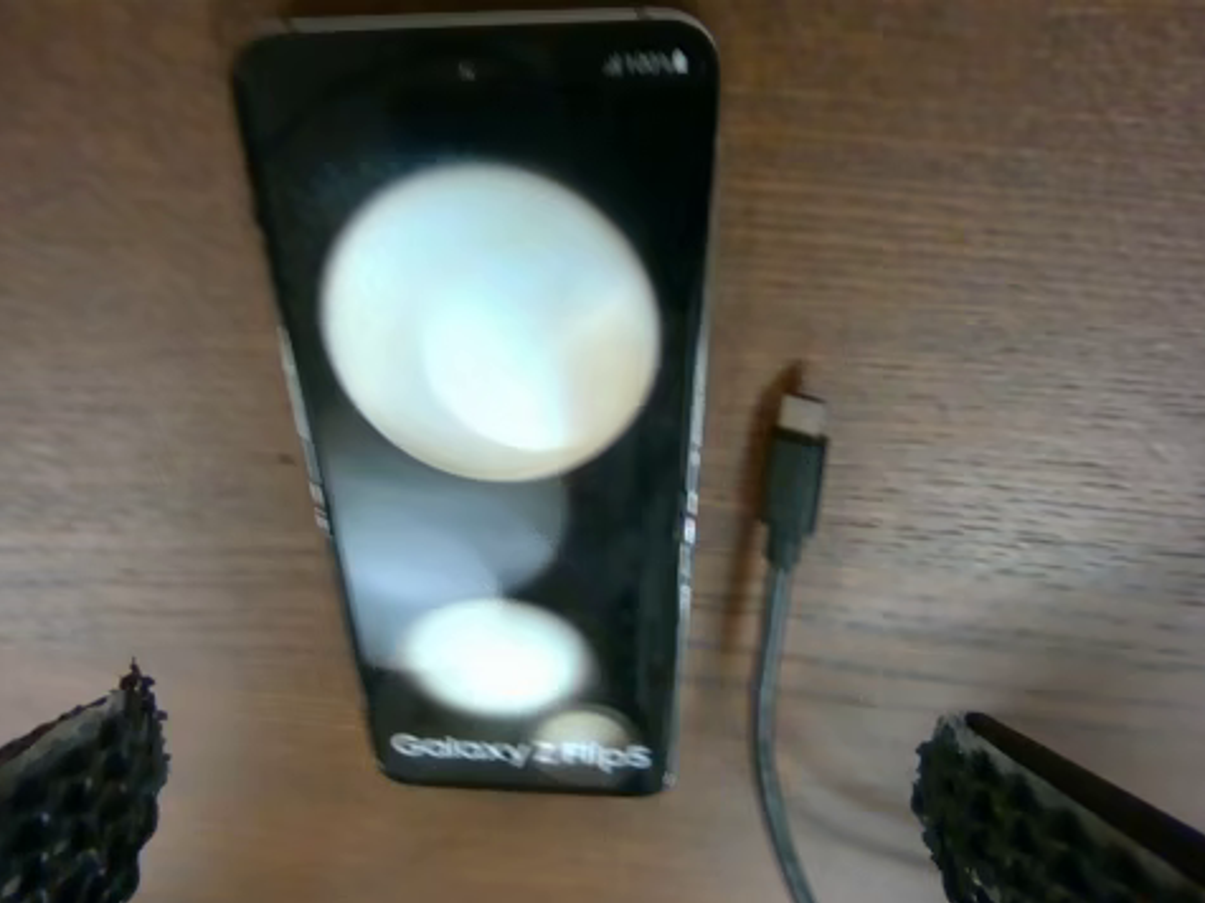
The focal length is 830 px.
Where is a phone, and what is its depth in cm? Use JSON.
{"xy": [483, 148], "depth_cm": 12.0}
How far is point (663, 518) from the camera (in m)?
0.154
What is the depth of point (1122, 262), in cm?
13.2
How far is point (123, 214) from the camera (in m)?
0.142
